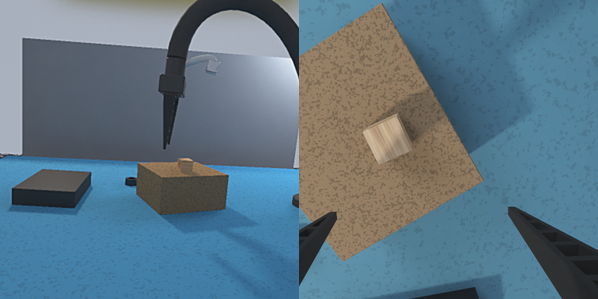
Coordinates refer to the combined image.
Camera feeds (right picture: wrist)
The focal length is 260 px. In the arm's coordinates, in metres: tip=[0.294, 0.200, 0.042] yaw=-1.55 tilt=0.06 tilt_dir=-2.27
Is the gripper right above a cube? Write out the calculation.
Cube: pixel (388, 139)
Going straight down, the gripper lands at: (419, 183)
Error right in the picture ≈ -0.020 m
Error up in the picture ≈ 0.042 m
Picture right, in the arm's axes = (cos(yaw), sin(yaw)) = (cos(-1.55), sin(-1.55)) = (0.021, -1.000)
Picture up, in the arm's axes = (-sin(yaw), cos(yaw)) = (1.000, 0.021)
Move = error right × picture right + error up × picture up = -0.020 × (0.021, -1.000) + 0.042 × (1.000, 0.021) = (0.042, 0.021) m
New position = tip + move = (0.294, 0.200) + (0.042, 0.021) = (0.336, 0.221) m
Length of the move = √(0.042² + 0.021²) = 0.047 m
Lined up (within 0.02 m)? 0.047 ≥ 0.02, so no
